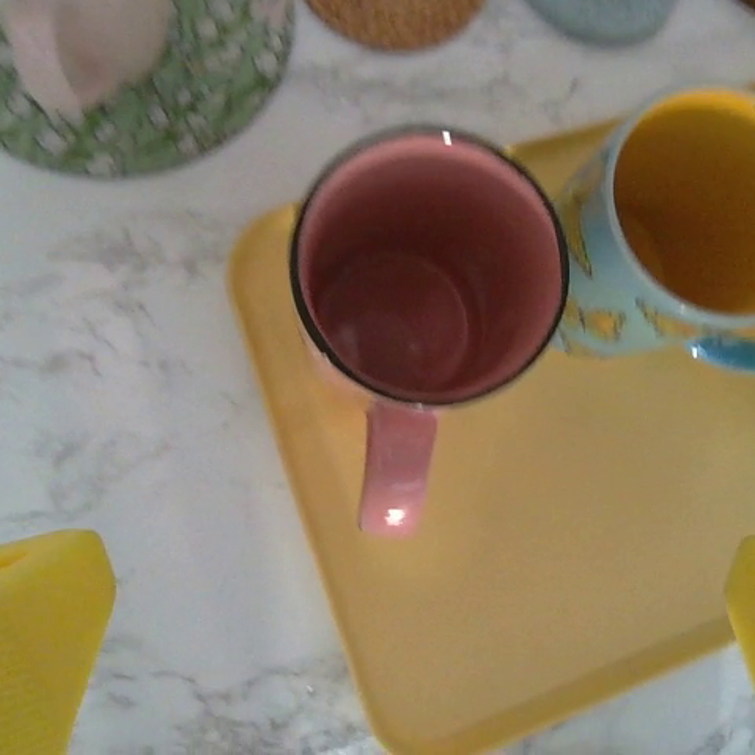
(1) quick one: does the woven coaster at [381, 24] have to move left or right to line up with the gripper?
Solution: right
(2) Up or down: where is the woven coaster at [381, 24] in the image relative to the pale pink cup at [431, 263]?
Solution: up
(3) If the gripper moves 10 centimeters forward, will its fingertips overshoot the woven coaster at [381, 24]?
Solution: no
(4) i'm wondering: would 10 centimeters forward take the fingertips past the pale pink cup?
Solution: no
